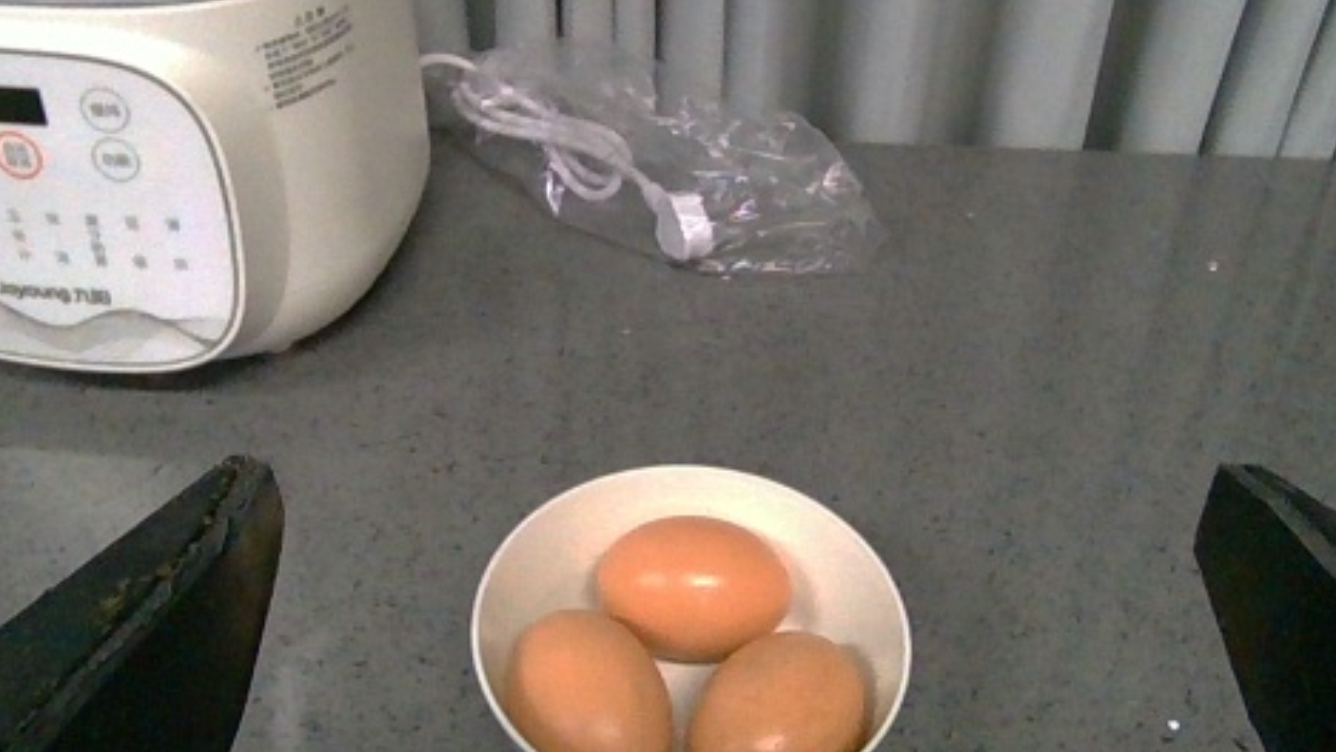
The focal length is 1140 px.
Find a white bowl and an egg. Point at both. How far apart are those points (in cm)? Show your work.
White bowl: pixel (844, 596), depth ≈ 33.2 cm
Egg: pixel (781, 710), depth ≈ 28.4 cm
Gap in the image plane ≈ 2.8 cm
Depth gap = 33.2 − 28.4 = 4.8 cm
Total distance = √(gap in the image plane² + depth gap²) = √(2.8² + 4.8²) = 5.6 cm
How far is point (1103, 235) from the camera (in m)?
0.59
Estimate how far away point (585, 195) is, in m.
0.59
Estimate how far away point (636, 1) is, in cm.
64.5
